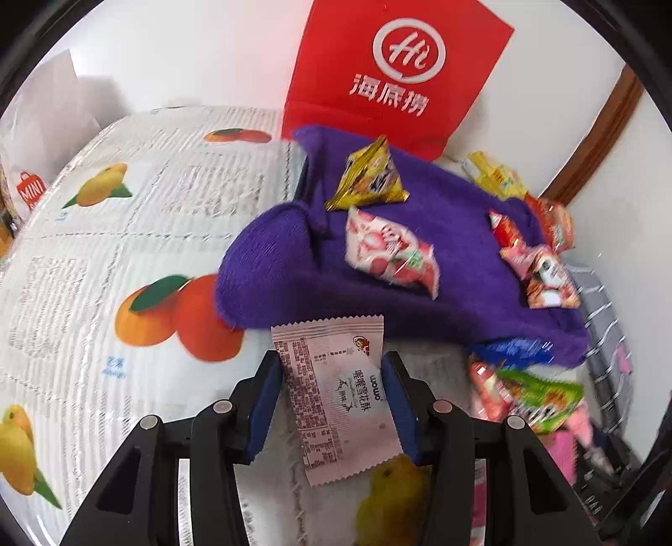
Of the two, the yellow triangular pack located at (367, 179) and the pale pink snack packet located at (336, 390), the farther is the yellow triangular pack.
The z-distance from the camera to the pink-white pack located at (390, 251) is 16.1 cm.
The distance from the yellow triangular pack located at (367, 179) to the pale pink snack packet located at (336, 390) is 15.1 cm.
